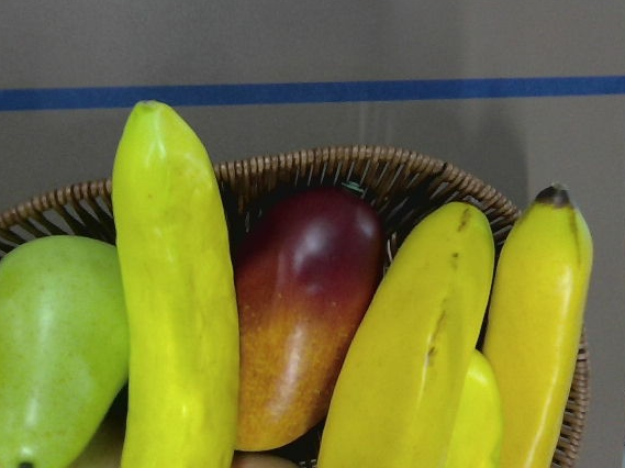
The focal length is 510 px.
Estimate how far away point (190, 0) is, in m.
0.24
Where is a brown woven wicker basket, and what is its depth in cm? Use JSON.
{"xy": [404, 182], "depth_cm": 22.9}
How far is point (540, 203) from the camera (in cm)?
19.6
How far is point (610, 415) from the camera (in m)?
0.29
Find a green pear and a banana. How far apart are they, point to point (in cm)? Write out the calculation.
Green pear: pixel (48, 324), depth ≈ 17.7 cm
Banana: pixel (394, 401), depth ≈ 17.5 cm
Offset across the image ≈ 12.3 cm
Depth offset = 17.7 - 17.5 = 0.2 cm
Straight-line distance = √(offset across the image² + depth offset²) = √(12.3² + 0.2²) = 12.3 cm
